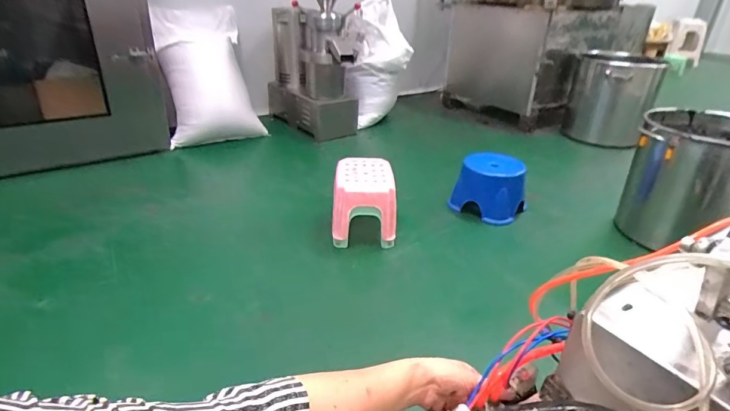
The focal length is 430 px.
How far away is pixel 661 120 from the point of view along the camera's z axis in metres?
1.43

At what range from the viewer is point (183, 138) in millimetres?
2087

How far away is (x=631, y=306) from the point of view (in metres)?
0.47

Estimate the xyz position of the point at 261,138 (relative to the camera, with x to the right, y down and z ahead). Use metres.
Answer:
(-0.553, -0.358, 2.267)

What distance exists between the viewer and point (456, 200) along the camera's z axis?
1642 millimetres

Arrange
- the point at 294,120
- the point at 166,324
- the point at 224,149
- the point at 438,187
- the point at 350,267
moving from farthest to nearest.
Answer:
1. the point at 294,120
2. the point at 224,149
3. the point at 438,187
4. the point at 350,267
5. the point at 166,324

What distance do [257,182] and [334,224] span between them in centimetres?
65.5

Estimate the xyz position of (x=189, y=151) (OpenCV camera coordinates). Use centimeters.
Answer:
(-84.8, -26.2, 205.7)

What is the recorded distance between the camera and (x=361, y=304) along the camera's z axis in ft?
4.05

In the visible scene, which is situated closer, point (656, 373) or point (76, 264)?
point (656, 373)

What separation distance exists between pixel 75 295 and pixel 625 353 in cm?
125.4

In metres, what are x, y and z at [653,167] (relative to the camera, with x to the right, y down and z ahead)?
(0.914, -0.120, 1.349)

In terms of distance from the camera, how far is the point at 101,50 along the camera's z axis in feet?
5.50

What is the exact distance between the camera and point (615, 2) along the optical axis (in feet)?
6.96

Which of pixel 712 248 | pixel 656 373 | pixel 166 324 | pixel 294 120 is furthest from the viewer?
pixel 294 120

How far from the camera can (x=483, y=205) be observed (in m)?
1.58

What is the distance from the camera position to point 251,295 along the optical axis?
47.76 inches

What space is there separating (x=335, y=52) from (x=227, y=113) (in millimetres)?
633

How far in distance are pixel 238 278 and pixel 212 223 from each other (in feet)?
1.12

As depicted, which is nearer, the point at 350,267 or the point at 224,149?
the point at 350,267

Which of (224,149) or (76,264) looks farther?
(224,149)

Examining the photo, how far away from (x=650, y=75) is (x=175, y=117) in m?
2.33

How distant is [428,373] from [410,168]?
5.010 feet
